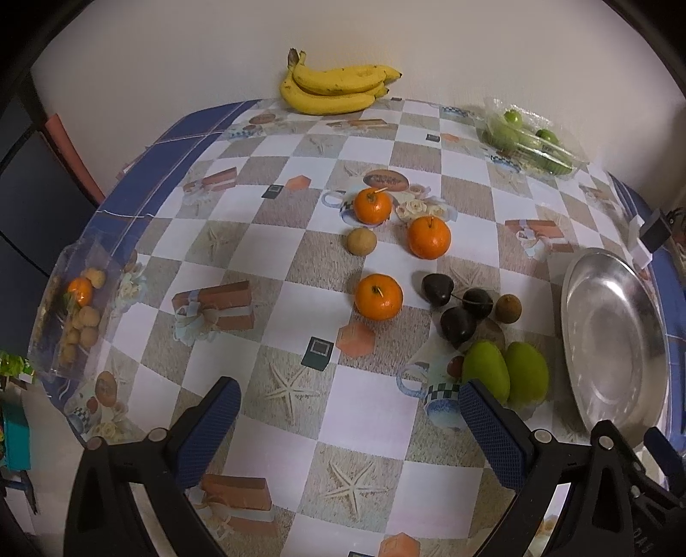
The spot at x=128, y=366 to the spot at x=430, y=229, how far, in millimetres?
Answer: ~334mm
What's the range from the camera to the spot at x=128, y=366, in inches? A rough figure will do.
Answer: ~8in
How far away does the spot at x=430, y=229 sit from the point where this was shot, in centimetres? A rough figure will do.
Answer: ~21cm
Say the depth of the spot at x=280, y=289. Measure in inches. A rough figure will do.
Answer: ~9in
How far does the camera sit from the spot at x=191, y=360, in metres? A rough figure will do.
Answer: ~0.21m
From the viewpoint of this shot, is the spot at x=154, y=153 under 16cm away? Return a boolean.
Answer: false
